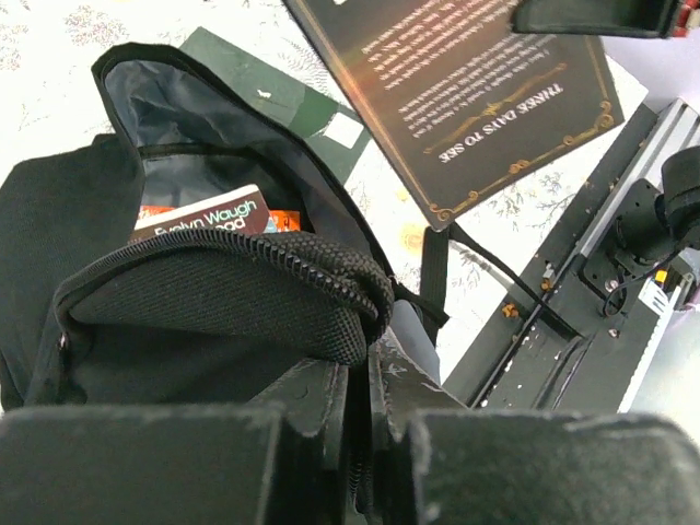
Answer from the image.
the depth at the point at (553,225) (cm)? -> 53.9 cm
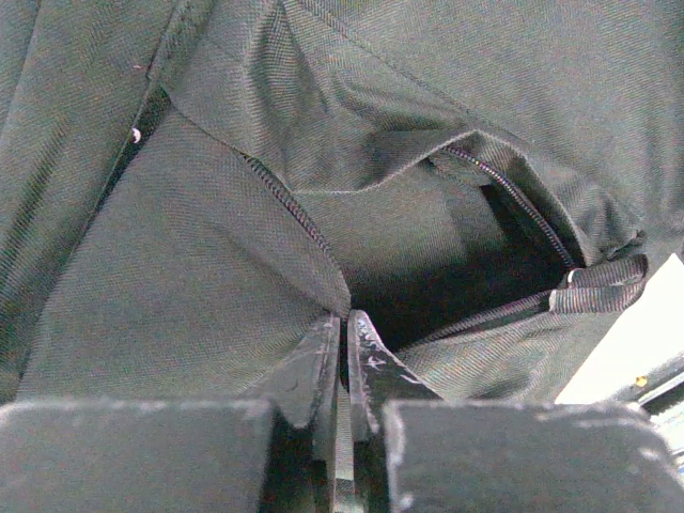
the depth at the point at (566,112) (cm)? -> 21.6 cm
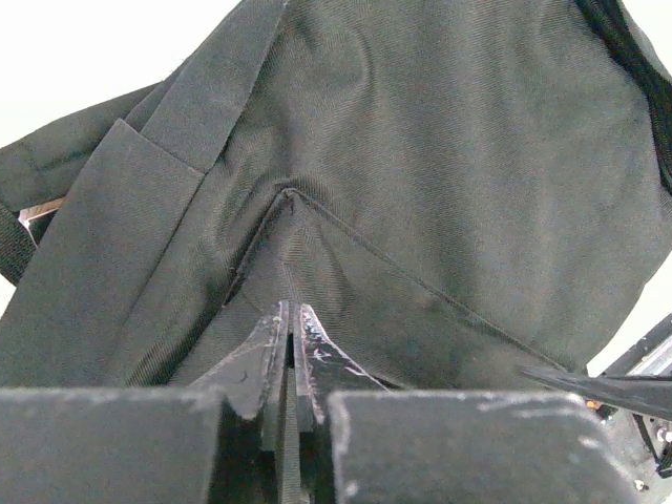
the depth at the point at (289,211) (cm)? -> 21.2 cm
